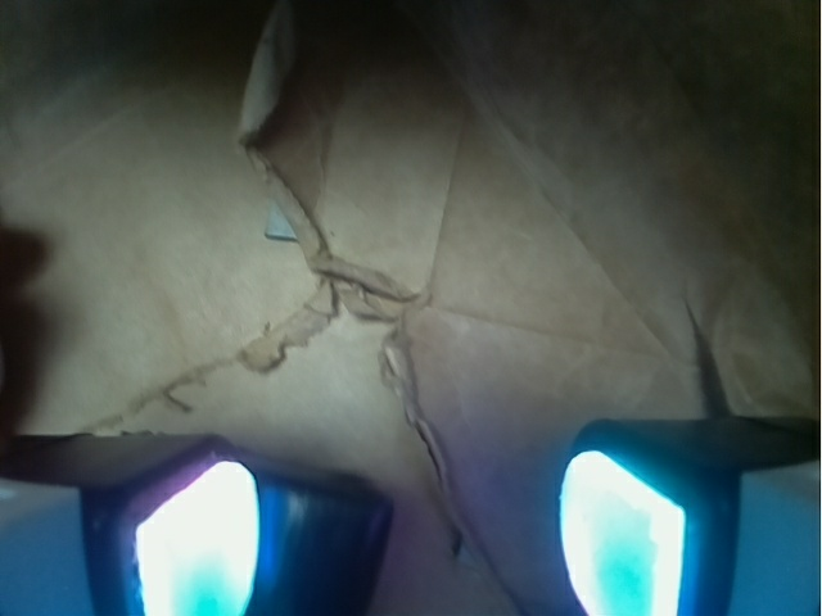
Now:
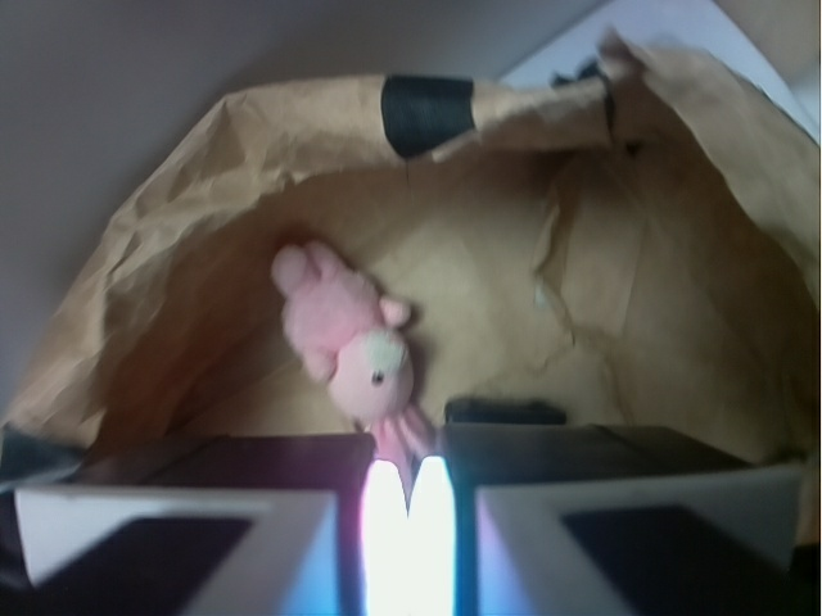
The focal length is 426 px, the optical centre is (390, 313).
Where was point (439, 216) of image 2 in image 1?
[110, 73]
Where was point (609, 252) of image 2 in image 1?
[405, 146]
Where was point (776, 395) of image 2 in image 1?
[702, 405]
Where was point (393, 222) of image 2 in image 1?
[22, 77]
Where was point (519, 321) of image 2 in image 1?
[236, 266]
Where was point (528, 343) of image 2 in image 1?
[251, 309]
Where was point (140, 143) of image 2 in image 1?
out of view
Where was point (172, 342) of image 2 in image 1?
out of view
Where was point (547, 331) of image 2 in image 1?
[289, 287]
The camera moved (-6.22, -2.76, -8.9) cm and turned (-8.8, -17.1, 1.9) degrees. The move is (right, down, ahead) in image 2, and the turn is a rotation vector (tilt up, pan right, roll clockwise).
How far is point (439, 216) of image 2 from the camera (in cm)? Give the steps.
Match in image 1: (110, 73)
Lens distortion: too large to triangulate
Depth ≈ 19.0 cm
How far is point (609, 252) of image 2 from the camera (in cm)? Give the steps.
Match in image 1: (405, 146)
Lens distortion: small
Corrected for the turn = (405, 146) rotated by (8.8, 17.1, -1.9) degrees = (537, 49)
Shift in y = 49 - 252 = -203 px
Pixels from centre = 49 - 313 = -264 px
Depth = (focal length * move down - pixels from centre * move ahead) / shift = (426 * (-2.76) - (-264) * (-8.9)) / (-203) = (-1175.76 - 2349.6) / (-203) = -3525.36 / (-203) = 17.4 cm
